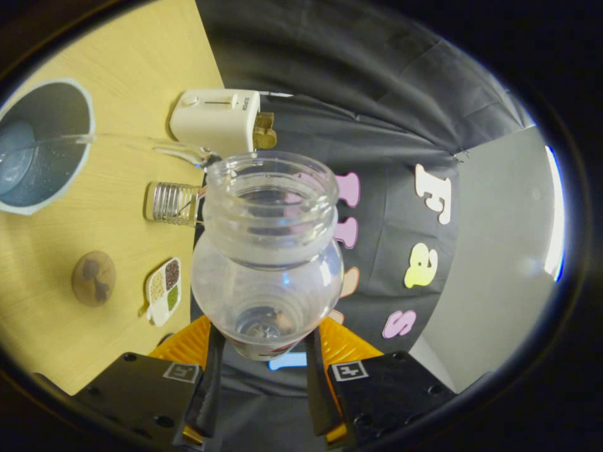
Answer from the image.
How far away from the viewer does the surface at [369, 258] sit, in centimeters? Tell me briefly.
The surface at [369, 258] has a depth from the camera of 86 cm.
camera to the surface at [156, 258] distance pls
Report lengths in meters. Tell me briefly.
The camera sees the surface at [156, 258] at a depth of 0.36 m.
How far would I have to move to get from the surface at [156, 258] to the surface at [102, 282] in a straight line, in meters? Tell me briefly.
Taking depth into account, the surface at [156, 258] and the surface at [102, 282] are 0.18 m apart.
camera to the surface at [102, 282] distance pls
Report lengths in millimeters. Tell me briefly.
The range from the camera to the surface at [102, 282] is 183 mm.
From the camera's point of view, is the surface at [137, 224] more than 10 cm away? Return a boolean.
true
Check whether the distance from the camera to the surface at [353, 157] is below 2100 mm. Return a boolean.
true
